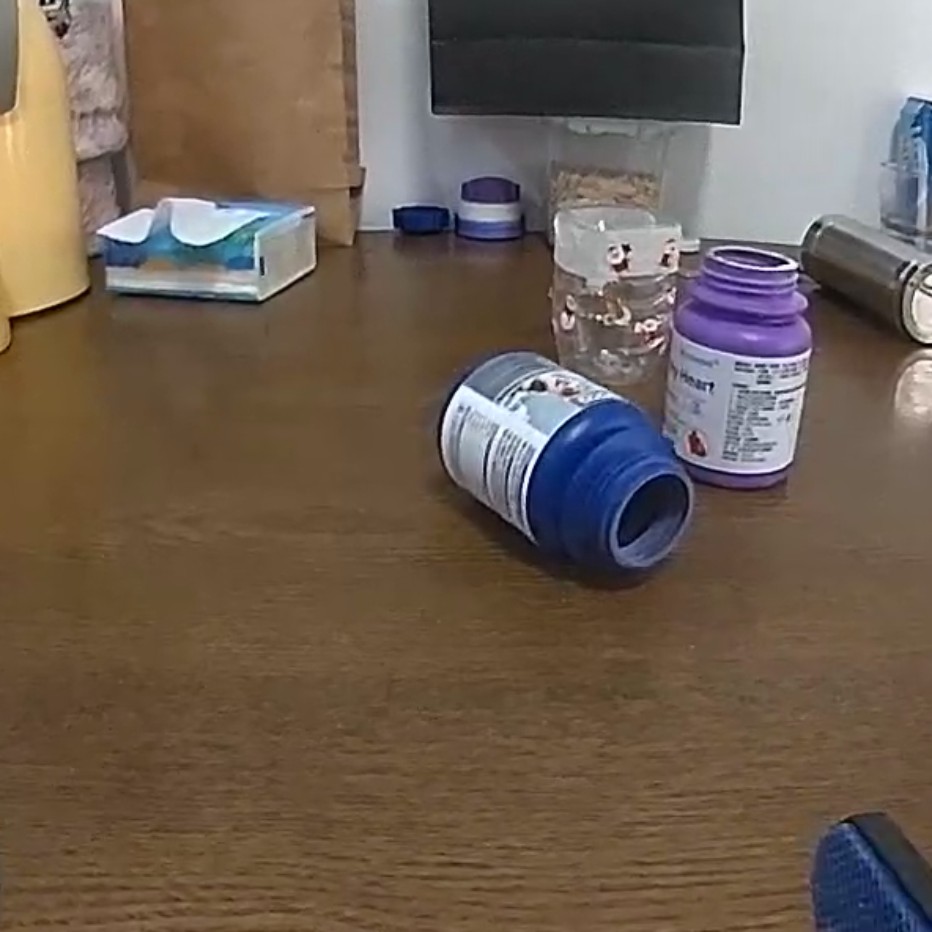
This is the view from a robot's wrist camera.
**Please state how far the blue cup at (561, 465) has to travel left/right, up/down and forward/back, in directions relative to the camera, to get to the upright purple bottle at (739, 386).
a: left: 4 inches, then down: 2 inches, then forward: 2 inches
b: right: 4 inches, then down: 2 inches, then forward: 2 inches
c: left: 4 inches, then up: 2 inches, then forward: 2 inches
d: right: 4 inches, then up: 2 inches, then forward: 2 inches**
d

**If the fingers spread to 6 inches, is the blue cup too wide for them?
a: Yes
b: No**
b

